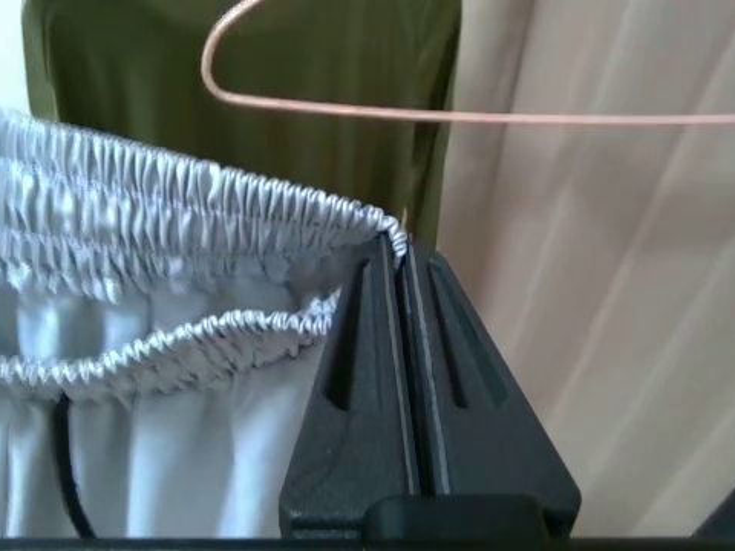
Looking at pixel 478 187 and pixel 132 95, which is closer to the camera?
pixel 132 95

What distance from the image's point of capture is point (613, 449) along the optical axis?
2.471 ft

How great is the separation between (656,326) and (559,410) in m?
0.223

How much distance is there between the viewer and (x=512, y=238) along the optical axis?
0.702 m

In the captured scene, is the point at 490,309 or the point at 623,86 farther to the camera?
the point at 490,309

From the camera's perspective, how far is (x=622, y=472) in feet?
2.496

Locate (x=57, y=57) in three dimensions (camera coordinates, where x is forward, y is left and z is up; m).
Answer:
(0.376, 0.239, 0.168)

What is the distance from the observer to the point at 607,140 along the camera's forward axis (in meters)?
0.574

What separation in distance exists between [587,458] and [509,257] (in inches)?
14.07

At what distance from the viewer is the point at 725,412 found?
0.625m

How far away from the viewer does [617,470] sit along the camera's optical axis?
2.505 ft

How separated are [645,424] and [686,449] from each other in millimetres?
56

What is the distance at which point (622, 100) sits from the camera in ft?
1.792

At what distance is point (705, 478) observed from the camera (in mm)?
680

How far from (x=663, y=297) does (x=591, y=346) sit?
0.126 m

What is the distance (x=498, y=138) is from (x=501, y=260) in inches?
7.01

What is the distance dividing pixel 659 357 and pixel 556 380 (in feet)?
0.511

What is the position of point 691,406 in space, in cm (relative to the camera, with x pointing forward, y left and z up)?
(64.9, -42.4, -17.2)

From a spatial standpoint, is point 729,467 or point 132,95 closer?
point 132,95

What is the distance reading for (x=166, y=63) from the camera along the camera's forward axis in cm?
41.5

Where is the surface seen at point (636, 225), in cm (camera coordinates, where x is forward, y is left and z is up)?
(59.4, -32.1, 5.9)
